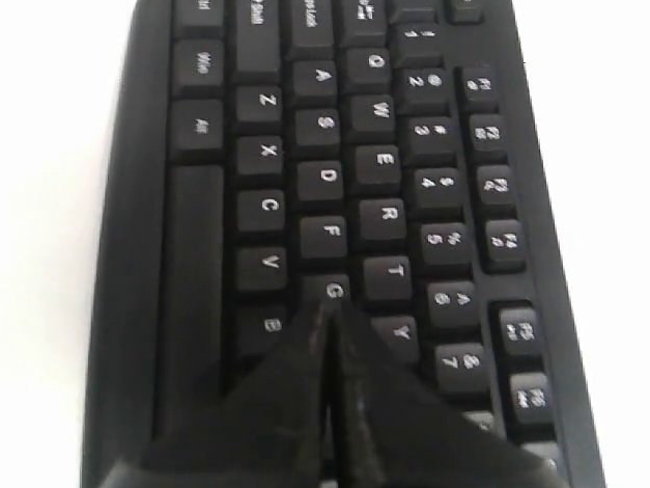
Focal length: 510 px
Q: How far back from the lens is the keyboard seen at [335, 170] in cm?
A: around 16.2 centimetres
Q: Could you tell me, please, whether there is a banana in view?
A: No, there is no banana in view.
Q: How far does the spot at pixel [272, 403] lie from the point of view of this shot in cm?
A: around 7.3 centimetres
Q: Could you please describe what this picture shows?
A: A black computer keyboard with white lettering lies on a bright white surface, turned sideways in the view, with dark, blurry gripper fingers reaching over it from the bottom edge.
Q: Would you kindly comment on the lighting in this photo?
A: The lighting is bright, and the white background looks washed out.
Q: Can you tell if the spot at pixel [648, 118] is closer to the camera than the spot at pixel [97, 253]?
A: nope
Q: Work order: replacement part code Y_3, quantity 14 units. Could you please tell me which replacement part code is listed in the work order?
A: The replacement part code listed is Y_3.
